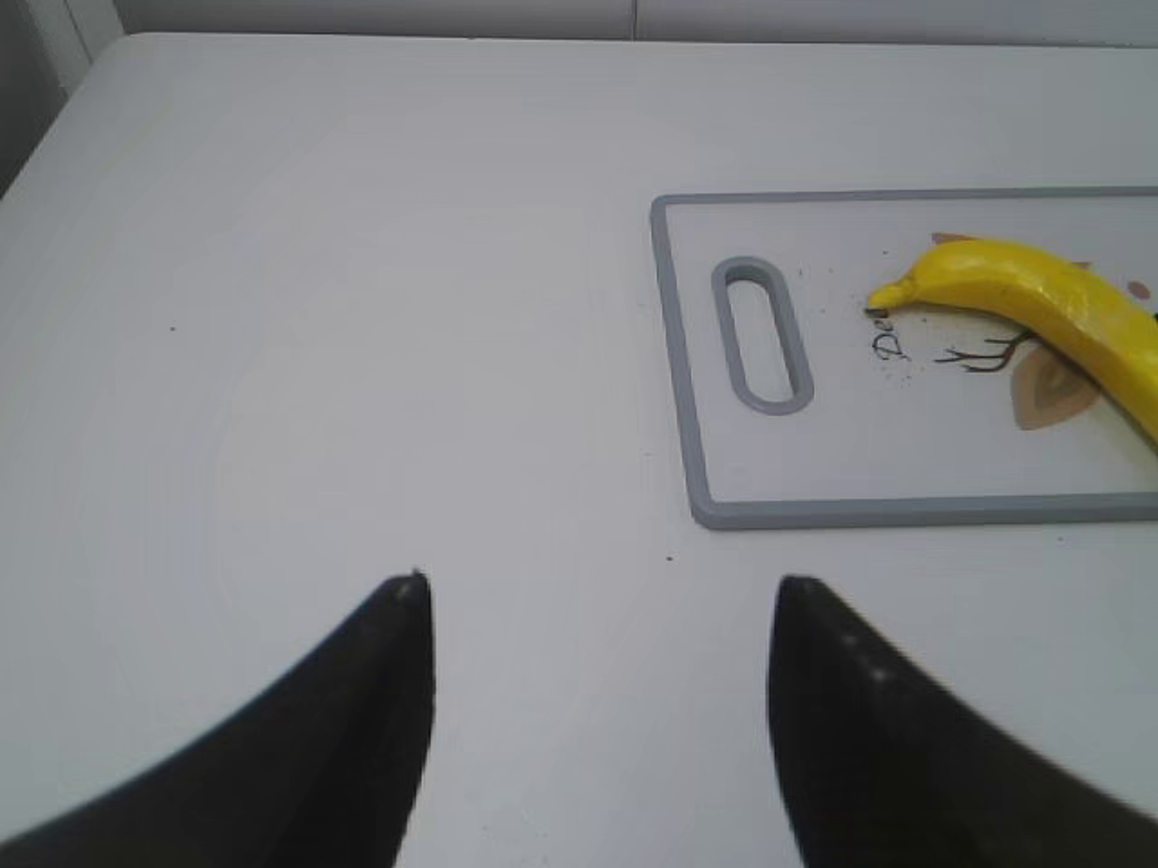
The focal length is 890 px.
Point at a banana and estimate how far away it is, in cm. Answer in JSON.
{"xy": [1006, 279], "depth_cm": 44.9}
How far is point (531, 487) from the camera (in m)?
0.401
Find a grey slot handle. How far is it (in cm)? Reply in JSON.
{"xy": [753, 270], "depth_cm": 49.2}
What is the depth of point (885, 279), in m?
0.488
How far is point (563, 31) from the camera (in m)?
0.678
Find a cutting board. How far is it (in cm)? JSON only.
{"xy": [825, 415], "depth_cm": 42.6}
